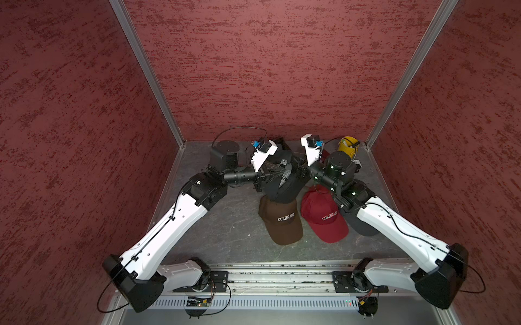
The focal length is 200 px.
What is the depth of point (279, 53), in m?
0.848
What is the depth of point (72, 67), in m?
0.567
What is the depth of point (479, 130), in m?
0.623
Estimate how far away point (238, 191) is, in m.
1.019
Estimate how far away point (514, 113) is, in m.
0.537
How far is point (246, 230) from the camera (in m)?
0.890
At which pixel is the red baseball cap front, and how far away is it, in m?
(322, 212), 0.854 m
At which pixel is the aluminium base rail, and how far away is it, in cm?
(243, 277), 77.5 cm
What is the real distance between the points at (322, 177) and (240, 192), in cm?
53.2
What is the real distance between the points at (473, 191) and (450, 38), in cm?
56.0
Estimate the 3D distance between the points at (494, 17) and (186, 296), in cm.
135.5
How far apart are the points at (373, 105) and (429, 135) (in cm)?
33.0
